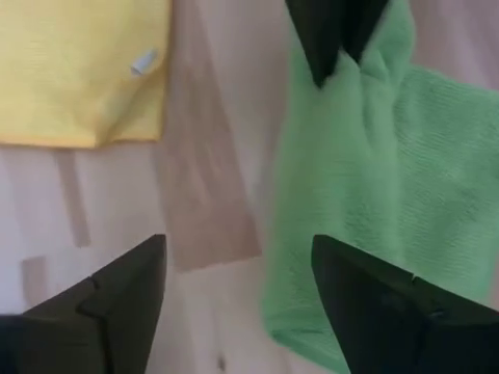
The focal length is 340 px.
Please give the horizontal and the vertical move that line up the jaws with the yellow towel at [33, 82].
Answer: 0.112 meters left; 0.045 meters up.
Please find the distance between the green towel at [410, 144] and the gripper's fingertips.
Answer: 0.126 meters.
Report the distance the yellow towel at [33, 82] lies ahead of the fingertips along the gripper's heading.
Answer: 0.110 meters.
